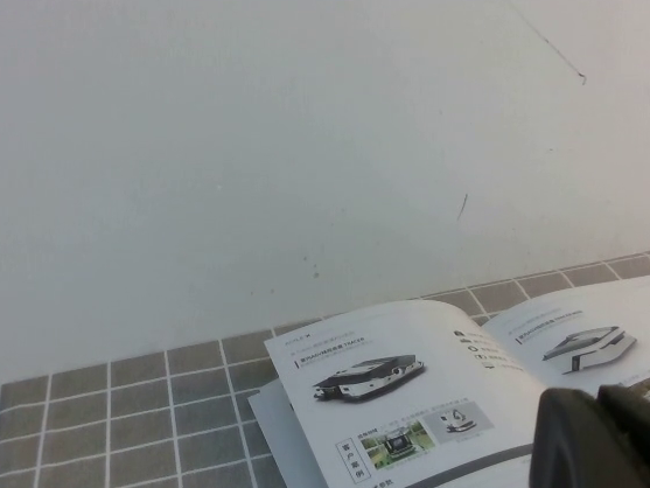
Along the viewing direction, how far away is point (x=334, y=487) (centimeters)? Close to 42.4 cm.
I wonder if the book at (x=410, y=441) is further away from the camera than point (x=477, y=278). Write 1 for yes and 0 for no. 0
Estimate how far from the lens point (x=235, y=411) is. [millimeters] Point (x=235, y=411) sits about 535 mm away.
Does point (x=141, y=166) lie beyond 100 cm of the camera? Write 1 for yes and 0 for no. 0
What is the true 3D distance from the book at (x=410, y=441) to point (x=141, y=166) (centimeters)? Roughly 27.6 cm in a straight line.
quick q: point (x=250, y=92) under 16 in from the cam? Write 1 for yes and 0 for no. 0
